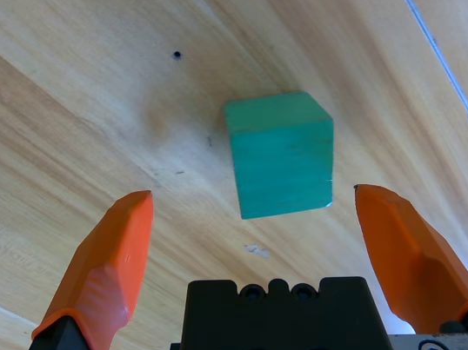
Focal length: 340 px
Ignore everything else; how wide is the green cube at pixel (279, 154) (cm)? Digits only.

4.0

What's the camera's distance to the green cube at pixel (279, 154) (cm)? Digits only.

13.4

